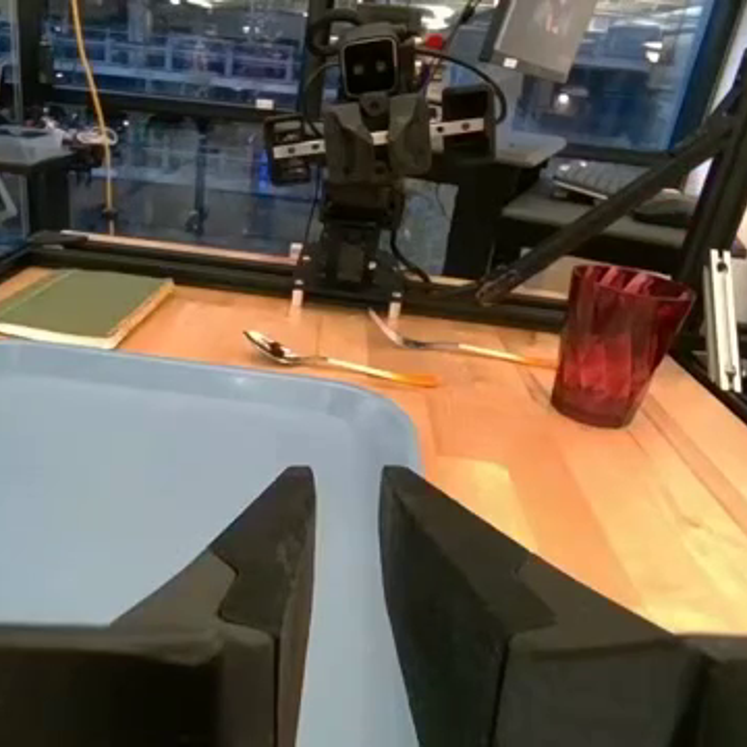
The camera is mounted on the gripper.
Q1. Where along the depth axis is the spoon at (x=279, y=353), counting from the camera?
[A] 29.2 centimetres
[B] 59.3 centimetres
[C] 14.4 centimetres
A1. [B] 59.3 centimetres

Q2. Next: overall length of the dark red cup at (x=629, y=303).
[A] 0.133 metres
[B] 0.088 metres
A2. [A] 0.133 metres

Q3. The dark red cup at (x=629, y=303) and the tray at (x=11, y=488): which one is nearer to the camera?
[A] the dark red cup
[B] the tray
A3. [B] the tray

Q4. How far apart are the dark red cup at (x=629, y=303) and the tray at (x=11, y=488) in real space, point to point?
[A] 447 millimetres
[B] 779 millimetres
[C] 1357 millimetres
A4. [A] 447 millimetres

